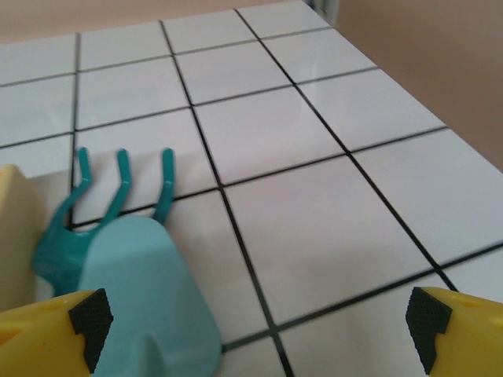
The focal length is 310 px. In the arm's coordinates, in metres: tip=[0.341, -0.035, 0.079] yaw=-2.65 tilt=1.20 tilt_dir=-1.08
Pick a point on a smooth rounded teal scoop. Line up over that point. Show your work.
Smooth rounded teal scoop: pixel (165, 334)
Going straight down, the gripper lands at: (261, 365)
Gap right in the picture ≈ -0.045 m
Gap up in the picture ≈ 0.012 m
Picture right, in the arm's axes = (cos(yaw), sin(yaw)) = (cos(-2.65), sin(-2.65)) = (-0.882, -0.472)
Picture up, in the arm's axes = (-sin(yaw), cos(yaw)) = (0.472, -0.882)
Move = gap right × picture right + gap up × picture up = -0.045 × (-0.882, -0.472) + 0.012 × (0.472, -0.882) = (0.045, 0.011) m
New position = tip + move = (0.341, -0.035) + (0.045, 0.011) = (0.386, -0.024) m
Distance to move = √(0.045² + 0.011²) = 0.046 m
Lined up before moving (within 0.02 m)? 0.046 ≥ 0.02, so no
